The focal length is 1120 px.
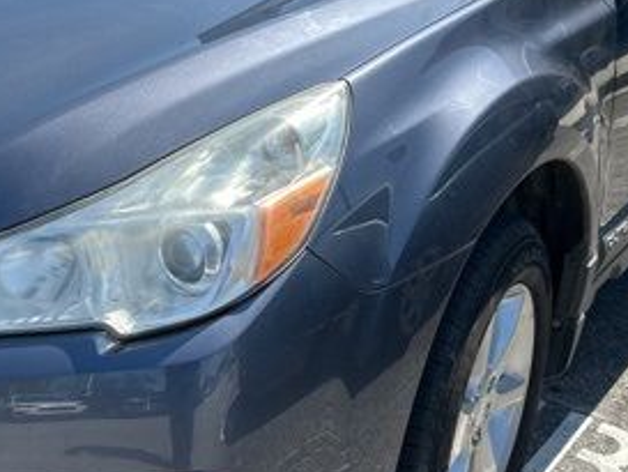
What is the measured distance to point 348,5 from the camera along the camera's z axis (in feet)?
6.63

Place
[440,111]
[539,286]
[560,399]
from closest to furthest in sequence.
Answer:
[440,111] → [539,286] → [560,399]

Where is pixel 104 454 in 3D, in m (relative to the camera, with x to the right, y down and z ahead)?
(-0.28, 0.29, 1.51)

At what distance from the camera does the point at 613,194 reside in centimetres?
276

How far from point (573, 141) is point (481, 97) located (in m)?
0.39

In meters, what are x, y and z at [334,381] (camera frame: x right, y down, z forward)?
(0.03, 0.21, 1.65)

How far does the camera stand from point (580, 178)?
7.80 feet

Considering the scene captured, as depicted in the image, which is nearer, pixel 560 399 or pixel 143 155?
pixel 143 155

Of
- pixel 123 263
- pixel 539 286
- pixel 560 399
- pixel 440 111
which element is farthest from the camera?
pixel 560 399

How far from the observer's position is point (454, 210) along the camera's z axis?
185 centimetres

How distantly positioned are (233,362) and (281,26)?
0.66m

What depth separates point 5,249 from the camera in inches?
60.7

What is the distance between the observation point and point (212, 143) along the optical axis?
164 centimetres

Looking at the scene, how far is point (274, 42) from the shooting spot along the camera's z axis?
185cm

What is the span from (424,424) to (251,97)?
623 millimetres

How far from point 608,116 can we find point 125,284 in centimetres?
139

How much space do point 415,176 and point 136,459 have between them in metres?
0.62

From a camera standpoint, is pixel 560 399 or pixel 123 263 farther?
pixel 560 399

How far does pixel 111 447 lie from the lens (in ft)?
4.94

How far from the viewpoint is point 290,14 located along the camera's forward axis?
6.46ft

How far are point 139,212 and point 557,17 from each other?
1132mm

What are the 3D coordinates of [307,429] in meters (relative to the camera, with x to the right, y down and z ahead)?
(-0.01, 0.28, 1.63)
